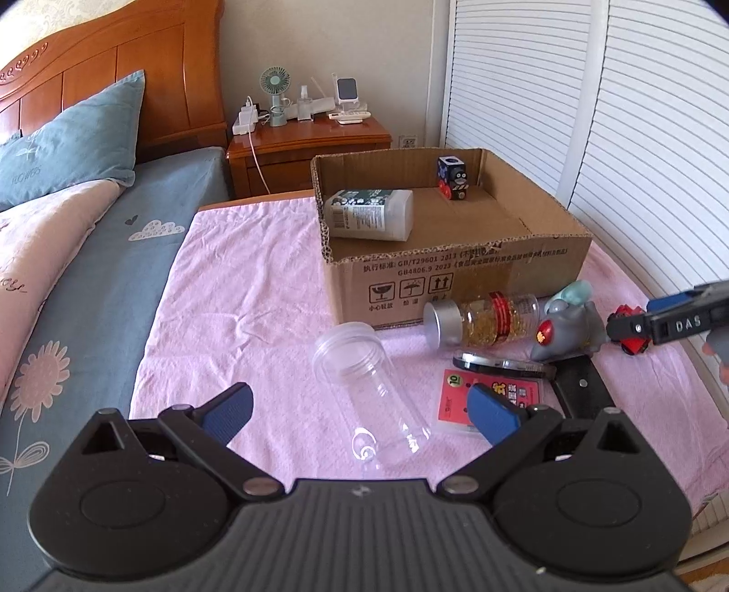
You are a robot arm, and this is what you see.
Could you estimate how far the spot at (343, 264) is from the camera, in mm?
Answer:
Close to 231mm.
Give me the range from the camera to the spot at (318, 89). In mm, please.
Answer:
Its depth is about 1064mm.
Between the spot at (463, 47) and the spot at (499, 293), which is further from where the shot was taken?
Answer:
The spot at (463, 47) sits farther back.
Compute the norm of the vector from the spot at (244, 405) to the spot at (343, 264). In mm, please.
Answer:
Around 131mm.
